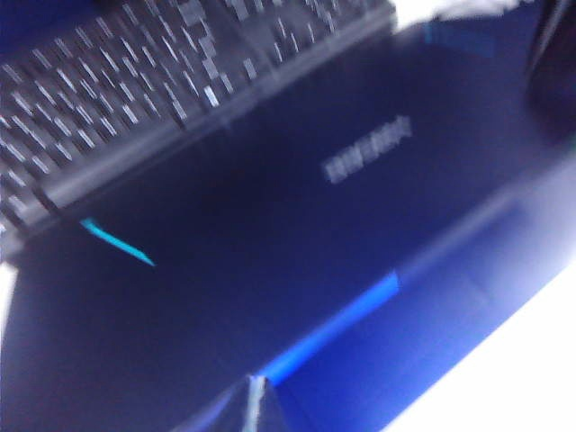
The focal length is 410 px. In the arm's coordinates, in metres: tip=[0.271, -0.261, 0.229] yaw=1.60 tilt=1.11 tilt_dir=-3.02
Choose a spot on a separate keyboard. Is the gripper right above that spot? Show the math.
Separate keyboard: at (135, 90)
Going straight down, the gripper lands: below the image
Offset right in the image ≈ -0.145 m
Offset up in the image ≈ 0.249 m
Image right, in the arm's axes = (cos(yaw), sin(yaw)) = (cos(1.60), sin(1.60)) = (-0.029, 1.000)
Image up, in the arm's axes = (-sin(yaw), cos(yaw)) = (-1.000, -0.029)
Move = offset right · image right + offset up · image up = -0.145 · (-0.029, 1.000) + 0.249 · (-1.000, -0.029) = (-0.245, -0.152) m
Goal = tip + move = (0.271, -0.261) + (-0.245, -0.152) = (0.026, -0.413) m
Length of the move = √((-0.245)² + (-0.152)²) = 0.288 m
Lined up (within 0.02 m)? 0.288 ≥ 0.02, so no
